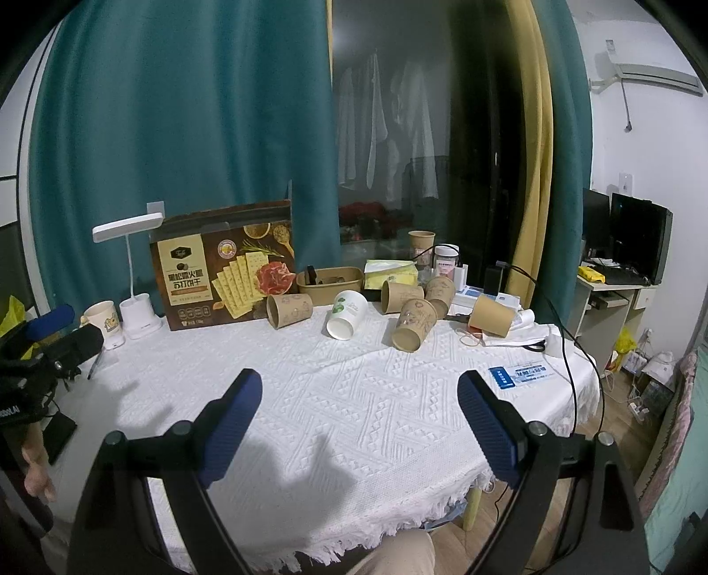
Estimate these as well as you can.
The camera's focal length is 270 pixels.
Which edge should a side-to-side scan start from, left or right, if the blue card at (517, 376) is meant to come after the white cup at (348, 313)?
left
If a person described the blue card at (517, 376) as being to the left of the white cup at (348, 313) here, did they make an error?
yes
